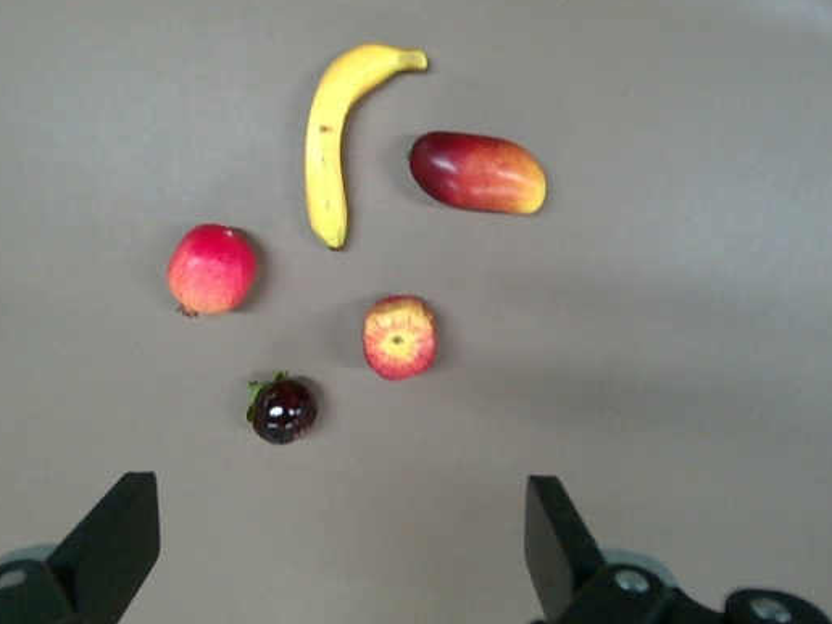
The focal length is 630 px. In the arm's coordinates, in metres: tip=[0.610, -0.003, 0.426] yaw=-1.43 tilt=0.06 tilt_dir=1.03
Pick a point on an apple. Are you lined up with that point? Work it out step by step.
Apple: pixel (399, 337)
Going straight down, the gripper lands at: (388, 321)
Error right in the picture ≈ 0.008 m
Error up in the picture ≈ -0.014 m
Picture right, in the arm's axes = (cos(yaw), sin(yaw)) = (cos(-1.43), sin(-1.43)) = (0.140, -0.990)
Picture up, in the arm's axes = (-sin(yaw), cos(yaw)) = (0.990, 0.140)
Move = error right × picture right + error up × picture up = 0.008 × (0.140, -0.990) + (-0.014) × (0.990, 0.140) = (-0.013, -0.010) m
Goal = tip + move = (0.610, -0.003) + (-0.013, -0.010) = (0.597, -0.013) m
Length of the move = √((-0.013)² + (-0.010)²) = 0.016 m
Lined up (within 0.02 m)? 0.016 < 0.02, so yes
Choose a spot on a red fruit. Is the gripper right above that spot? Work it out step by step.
Red fruit: pixel (212, 265)
Going straight down, the gripper lands at: (388, 321)
Error right in the picture ≈ -0.148 m
Error up in the picture ≈ 0.051 m
Picture right, in the arm's axes = (cos(yaw), sin(yaw)) = (cos(-1.43), sin(-1.43)) = (0.140, -0.990)
Picture up, in the arm's axes = (-sin(yaw), cos(yaw)) = (0.990, 0.140)
Move = error right × picture right + error up × picture up = -0.148 × (0.140, -0.990) + 0.051 × (0.990, 0.140) = (0.030, 0.154) m
Goal = tip + move = (0.610, -0.003) + (0.030, 0.154) = (0.640, 0.151) m
Length of the move = √(0.030² + 0.154²) = 0.157 m
Lined up (within 0.02 m)? 0.157 ≥ 0.02, so no
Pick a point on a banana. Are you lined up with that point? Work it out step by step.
Banana: pixel (363, 66)
Going straight down, the gripper lands at: (388, 321)
Error right in the picture ≈ -0.017 m
Error up in the picture ≈ 0.220 m
Picture right, in the arm's axes = (cos(yaw), sin(yaw)) = (cos(-1.43), sin(-1.43)) = (0.140, -0.990)
Picture up, in the arm's axes = (-sin(yaw), cos(yaw)) = (0.990, 0.140)
Move = error right × picture right + error up × picture up = -0.017 × (0.140, -0.990) + 0.220 × (0.990, 0.140) = (0.215, 0.048) m
Goal = tip + move = (0.610, -0.003) + (0.215, 0.048) = (0.825, 0.045) m
Length of the move = √(0.215² + 0.048²) = 0.220 m
Lined up (within 0.02 m)? 0.220 ≥ 0.02, so no
